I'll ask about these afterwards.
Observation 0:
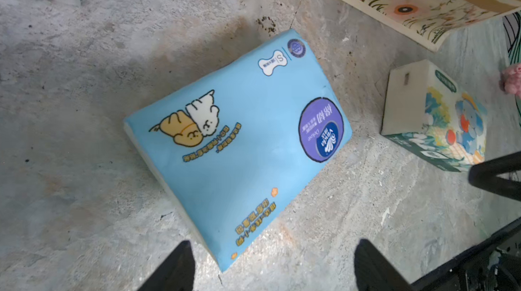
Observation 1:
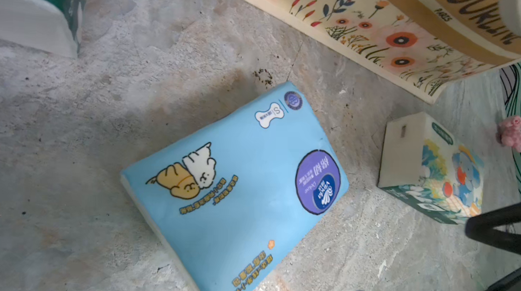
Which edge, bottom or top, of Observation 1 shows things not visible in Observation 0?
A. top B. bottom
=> A
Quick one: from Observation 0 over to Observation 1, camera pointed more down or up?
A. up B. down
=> A
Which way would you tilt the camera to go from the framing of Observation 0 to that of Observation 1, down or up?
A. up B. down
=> A
